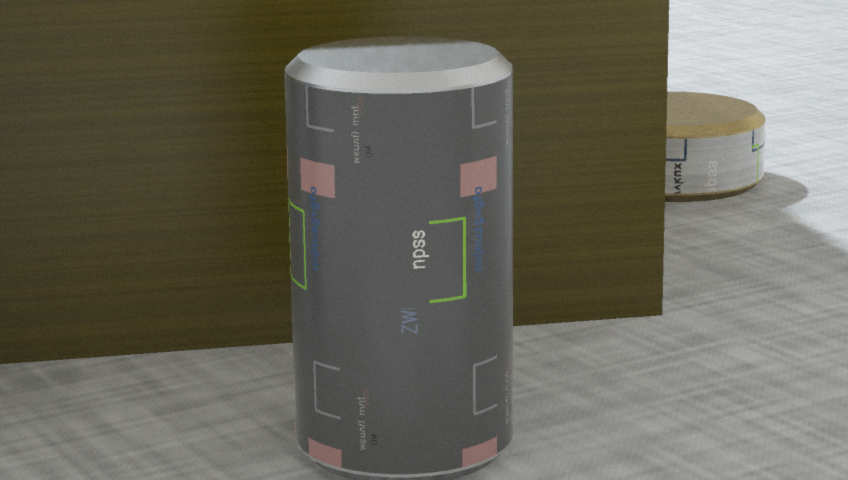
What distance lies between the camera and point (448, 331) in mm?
557

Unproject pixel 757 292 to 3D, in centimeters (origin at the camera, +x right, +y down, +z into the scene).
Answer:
(12.7, 2.0, 74.7)

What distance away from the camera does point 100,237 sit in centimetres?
67.2

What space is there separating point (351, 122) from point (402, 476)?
105mm

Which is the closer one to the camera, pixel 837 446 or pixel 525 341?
pixel 837 446

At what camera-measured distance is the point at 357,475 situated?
570 mm

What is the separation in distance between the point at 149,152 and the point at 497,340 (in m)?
0.16

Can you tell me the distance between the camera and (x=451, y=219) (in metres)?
0.55

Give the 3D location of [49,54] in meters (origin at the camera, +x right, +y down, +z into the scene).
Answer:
(-0.125, -0.062, 0.652)

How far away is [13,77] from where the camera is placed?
25.67 inches

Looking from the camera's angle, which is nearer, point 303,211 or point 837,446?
point 303,211

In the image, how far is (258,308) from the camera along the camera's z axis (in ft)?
2.26

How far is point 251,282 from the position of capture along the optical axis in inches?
27.05

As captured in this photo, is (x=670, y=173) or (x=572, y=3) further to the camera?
(x=670, y=173)

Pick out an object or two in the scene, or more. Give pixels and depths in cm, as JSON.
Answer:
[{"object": "can", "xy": [401, 255], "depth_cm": 54.8}]

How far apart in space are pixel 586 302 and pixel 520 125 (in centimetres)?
7.2

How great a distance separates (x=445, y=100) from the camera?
0.54 m

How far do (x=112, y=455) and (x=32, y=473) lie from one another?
0.03 meters
